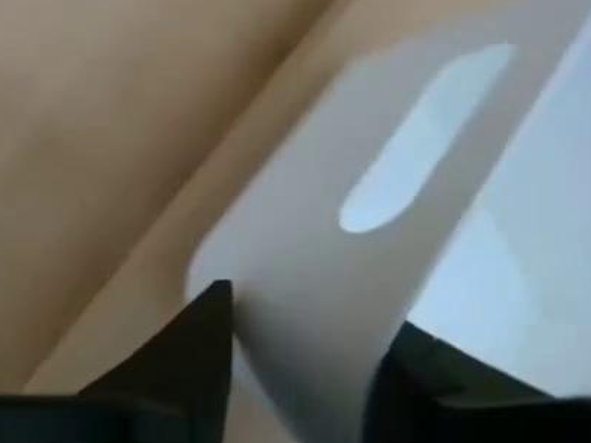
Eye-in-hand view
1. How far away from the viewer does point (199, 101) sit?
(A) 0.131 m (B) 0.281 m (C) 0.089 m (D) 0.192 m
(D) 0.192 m
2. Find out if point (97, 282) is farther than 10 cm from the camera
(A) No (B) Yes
(B) Yes
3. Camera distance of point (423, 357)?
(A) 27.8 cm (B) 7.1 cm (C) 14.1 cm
(B) 7.1 cm
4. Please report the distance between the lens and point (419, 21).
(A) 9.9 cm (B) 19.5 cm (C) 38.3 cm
(B) 19.5 cm
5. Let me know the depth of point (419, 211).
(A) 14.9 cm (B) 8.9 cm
(B) 8.9 cm
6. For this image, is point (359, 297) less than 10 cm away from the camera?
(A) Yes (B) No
(A) Yes
